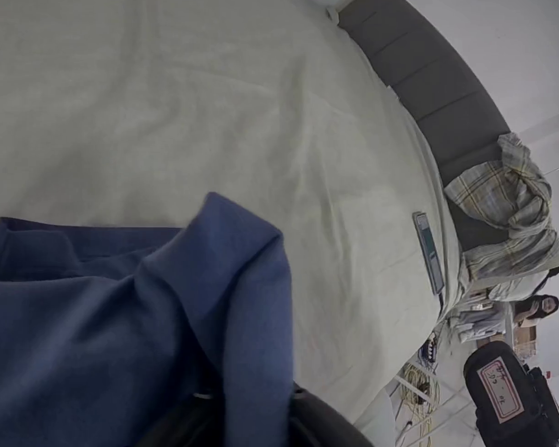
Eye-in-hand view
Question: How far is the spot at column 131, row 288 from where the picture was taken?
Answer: Close to 11.4 cm.

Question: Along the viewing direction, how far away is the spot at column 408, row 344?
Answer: I'd estimate 32.7 cm.

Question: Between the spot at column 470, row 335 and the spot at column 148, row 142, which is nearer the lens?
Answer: That would be the spot at column 148, row 142.

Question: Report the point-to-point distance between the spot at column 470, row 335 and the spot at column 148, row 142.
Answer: ~285.3 cm

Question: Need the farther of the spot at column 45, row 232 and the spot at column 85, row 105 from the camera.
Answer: The spot at column 85, row 105 is further away.

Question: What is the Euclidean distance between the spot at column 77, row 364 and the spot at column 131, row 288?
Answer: Estimated: 4.8 cm.

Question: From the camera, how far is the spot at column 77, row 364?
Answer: 8.3 cm from the camera.

